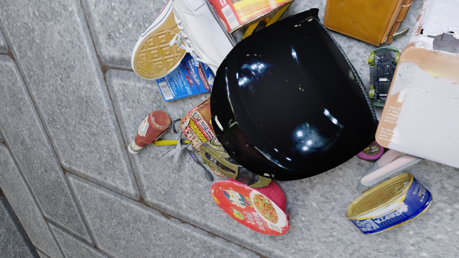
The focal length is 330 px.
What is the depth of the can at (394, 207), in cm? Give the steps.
Edge pixels: (353, 224), (424, 186)
True span across the view ~ 13.9 cm
Span in the image = sqrt((424 - 353)**2 + (224 - 186)**2) = 81 px
Depth = focal length * true span / span in the image = 330 * 13.9 / 81 = 56.6 cm
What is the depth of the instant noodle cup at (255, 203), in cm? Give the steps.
Edge pixels: (211, 194), (286, 201)
True span across the view ~ 16.9 cm
Span in the image = sqrt((286 - 211)**2 + (201 - 194)**2) = 75 px
Depth = focal length * true span / span in the image = 330 * 16.9 / 75 = 74.4 cm
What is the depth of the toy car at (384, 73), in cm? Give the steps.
Edge pixels: (391, 47), (373, 104)
True span across the view ~ 9.0 cm
Span in the image = sqrt((391 - 373)**2 + (104 - 47)**2) = 60 px
Depth = focal length * true span / span in the image = 330 * 9.0 / 60 = 49.5 cm
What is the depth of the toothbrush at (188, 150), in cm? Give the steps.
Edge pixels: (174, 120), (211, 181)
True span across the view ~ 18.2 cm
Span in the image = sqrt((211 - 174)**2 + (181 - 120)**2) = 71 px
Depth = focal length * true span / span in the image = 330 * 18.2 / 71 = 84.6 cm
